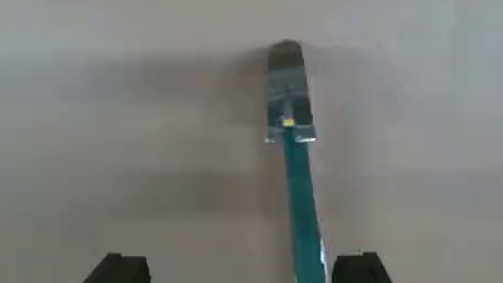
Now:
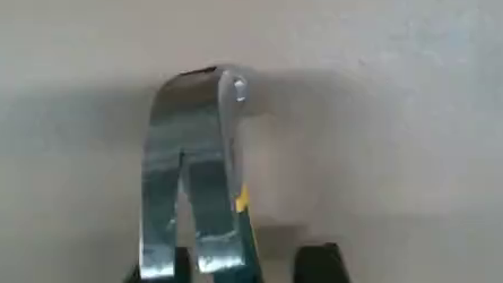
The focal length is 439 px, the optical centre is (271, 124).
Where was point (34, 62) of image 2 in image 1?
[167, 27]
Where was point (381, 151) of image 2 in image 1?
[383, 100]
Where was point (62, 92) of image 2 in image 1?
[184, 47]
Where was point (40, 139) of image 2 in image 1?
[166, 77]
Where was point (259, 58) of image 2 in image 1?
[311, 35]
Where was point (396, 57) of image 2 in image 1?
[398, 41]
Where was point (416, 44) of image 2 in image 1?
[412, 35]
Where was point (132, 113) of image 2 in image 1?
[227, 65]
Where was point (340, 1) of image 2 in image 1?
[366, 3]
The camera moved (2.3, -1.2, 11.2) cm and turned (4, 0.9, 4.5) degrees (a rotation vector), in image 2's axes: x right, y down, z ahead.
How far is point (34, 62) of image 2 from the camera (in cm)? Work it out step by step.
Same point in image 1: (167, 27)
Lens distortion: small
Corrected for the turn = (167, 27) rotated by (-4, -0.9, -4.5) degrees = (155, 67)
Disparity in x = 155 - 34 = 121 px
Pixels from centre = 155 - 271 = -116 px
Depth = (focal length * move right - pixels from centre * move ahead) / disparity = (439 * 2.3 - (-116) * 11.2) / 121 = (1009.7 - (-1299.2)) / 121 = 2308.9 / 121 = 19.1 cm
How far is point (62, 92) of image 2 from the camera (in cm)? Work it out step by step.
Same point in image 1: (184, 47)
Lens distortion: small
Corrected for the turn = (184, 47) rotated by (-4, -0.9, -4.5) degrees = (173, 85)
Disparity in x = 173 - 62 = 111 px
Pixels from centre = 173 - 271 = -98 px
Depth = (focal length * move right - pixels from centre * move ahead) / disparity = (439 * 2.3 - (-98) * 11.2) / 111 = (1009.7 - (-1097.6)) / 111 = 2107.3 / 111 = 19.0 cm
